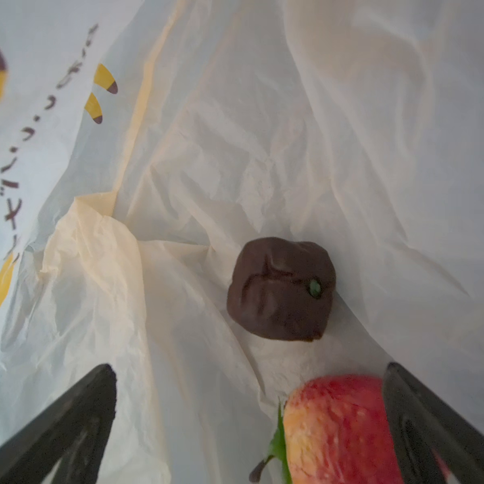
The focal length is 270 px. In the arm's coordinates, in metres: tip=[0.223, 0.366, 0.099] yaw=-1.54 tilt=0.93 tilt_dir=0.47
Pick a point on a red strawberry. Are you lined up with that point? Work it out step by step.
Red strawberry: at (337, 432)
Where the gripper would land if lowered vertically: (320, 369)
Offset right in the picture ≈ 0.018 m
Offset up in the picture ≈ -0.019 m
Picture right, in the arm's axes = (cos(yaw), sin(yaw)) = (cos(-1.54), sin(-1.54)) = (0.031, -1.000)
Picture up, in the arm's axes = (-sin(yaw), cos(yaw)) = (1.000, 0.031)
Move = offset right · picture right + offset up · picture up = 0.018 · (0.031, -1.000) + (-0.019) · (1.000, 0.031) = (-0.018, -0.019) m
Goal = tip + move = (0.223, 0.366) + (-0.018, -0.019) = (0.205, 0.347) m
Distance to move = √((-0.018)² + (-0.019)²) = 0.026 m
Lined up (within 0.02 m)? 0.026 ≥ 0.02, so no
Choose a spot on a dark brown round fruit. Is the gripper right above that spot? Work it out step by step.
Dark brown round fruit: at (282, 289)
Where the gripper would land if lowered vertically: (320, 369)
Offset right in the picture ≈ -0.004 m
Offset up in the picture ≈ 0.039 m
Picture right, in the arm's axes = (cos(yaw), sin(yaw)) = (cos(-1.54), sin(-1.54)) = (0.031, -1.000)
Picture up, in the arm's axes = (-sin(yaw), cos(yaw)) = (1.000, 0.031)
Move = offset right · picture right + offset up · picture up = -0.004 · (0.031, -1.000) + 0.039 · (1.000, 0.031) = (0.039, 0.005) m
Goal = tip + move = (0.223, 0.366) + (0.039, 0.005) = (0.262, 0.371) m
Distance to move = √(0.039² + 0.005²) = 0.039 m
Lined up (within 0.02 m)? 0.039 ≥ 0.02, so no
